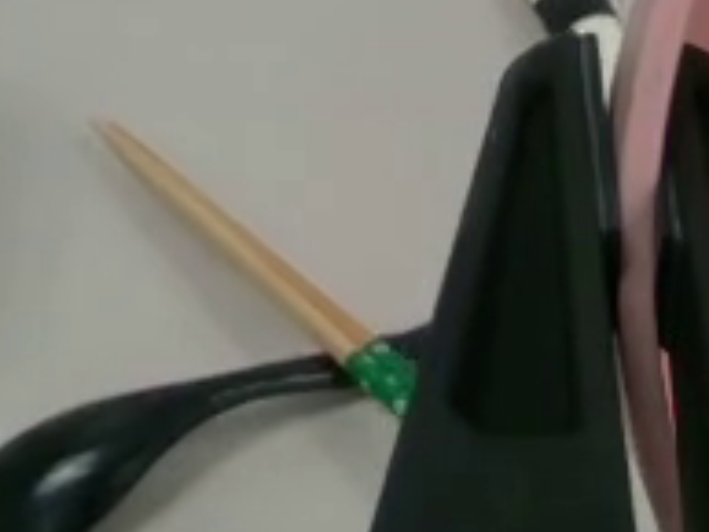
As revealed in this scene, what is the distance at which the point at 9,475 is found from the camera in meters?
0.332

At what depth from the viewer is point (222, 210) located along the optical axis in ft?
1.404

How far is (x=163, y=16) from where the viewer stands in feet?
1.707

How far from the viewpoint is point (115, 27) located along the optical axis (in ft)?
1.703

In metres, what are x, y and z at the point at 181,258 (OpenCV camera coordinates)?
(-0.056, -0.003, 0.414)

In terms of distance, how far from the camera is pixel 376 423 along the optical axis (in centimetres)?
35.5

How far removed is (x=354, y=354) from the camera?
0.345m

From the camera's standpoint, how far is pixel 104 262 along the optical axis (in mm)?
417

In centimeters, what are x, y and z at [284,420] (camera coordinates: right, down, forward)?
(-1.9, 4.4, 35.9)

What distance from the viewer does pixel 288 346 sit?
37.9 cm

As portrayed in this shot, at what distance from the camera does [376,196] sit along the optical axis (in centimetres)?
42.4
